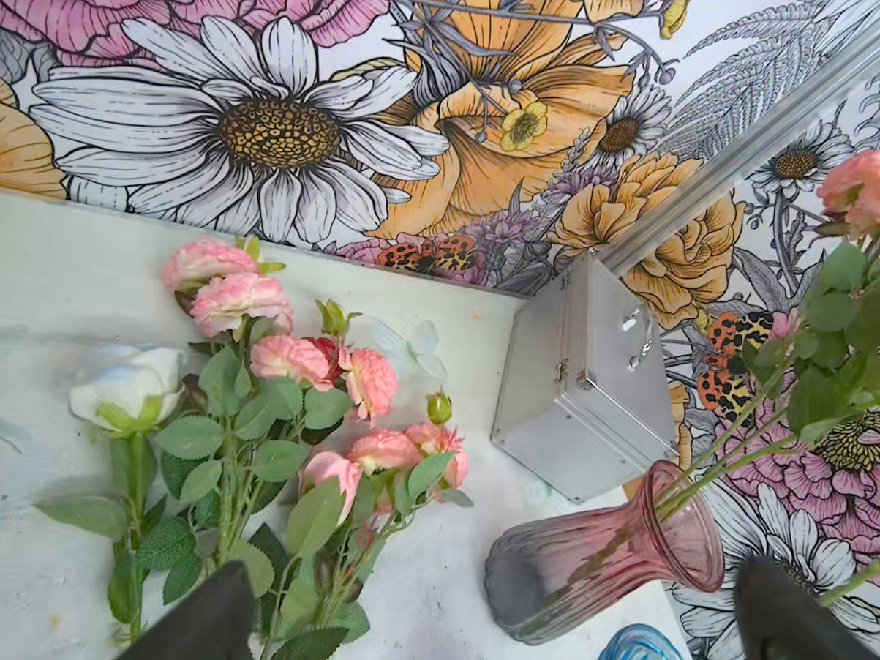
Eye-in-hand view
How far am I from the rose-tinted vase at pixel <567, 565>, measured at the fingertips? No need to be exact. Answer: Estimated at 0.40 m.
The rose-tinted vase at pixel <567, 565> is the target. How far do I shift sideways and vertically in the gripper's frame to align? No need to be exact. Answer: It's 0.06 m to the right and 0.31 m down.
